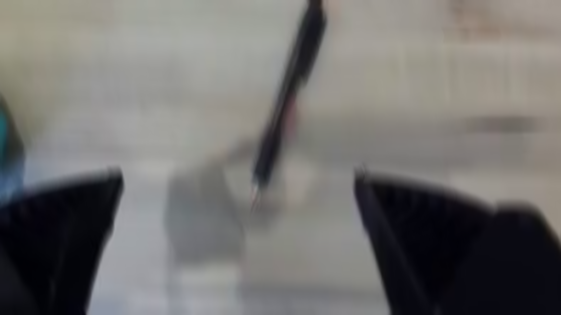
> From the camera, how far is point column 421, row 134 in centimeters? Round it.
36 centimeters
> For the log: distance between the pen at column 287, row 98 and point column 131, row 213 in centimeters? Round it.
13 centimeters
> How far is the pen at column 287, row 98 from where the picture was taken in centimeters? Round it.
35 centimeters
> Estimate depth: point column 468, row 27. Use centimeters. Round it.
37 centimeters
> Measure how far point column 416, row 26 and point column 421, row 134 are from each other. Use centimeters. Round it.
7 centimeters
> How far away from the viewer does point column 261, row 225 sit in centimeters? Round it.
36 centimeters
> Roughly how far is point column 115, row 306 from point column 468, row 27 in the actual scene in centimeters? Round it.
31 centimeters
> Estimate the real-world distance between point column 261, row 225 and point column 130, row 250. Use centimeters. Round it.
9 centimeters
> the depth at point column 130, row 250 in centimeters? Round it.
35 centimeters
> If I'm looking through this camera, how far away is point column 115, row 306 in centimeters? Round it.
35 centimeters
